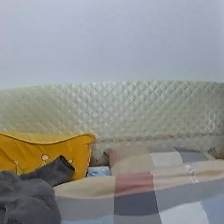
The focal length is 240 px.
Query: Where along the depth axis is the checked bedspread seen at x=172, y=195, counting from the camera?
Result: 0.97 m
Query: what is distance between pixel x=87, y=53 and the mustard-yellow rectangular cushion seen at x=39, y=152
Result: 0.68 m
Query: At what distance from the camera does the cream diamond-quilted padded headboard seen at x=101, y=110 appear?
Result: 1.49 m
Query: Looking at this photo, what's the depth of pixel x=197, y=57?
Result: 1.56 m
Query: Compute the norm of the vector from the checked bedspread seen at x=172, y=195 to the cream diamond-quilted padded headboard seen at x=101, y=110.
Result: 0.71 m
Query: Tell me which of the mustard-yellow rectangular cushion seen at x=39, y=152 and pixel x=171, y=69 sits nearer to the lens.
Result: the mustard-yellow rectangular cushion seen at x=39, y=152
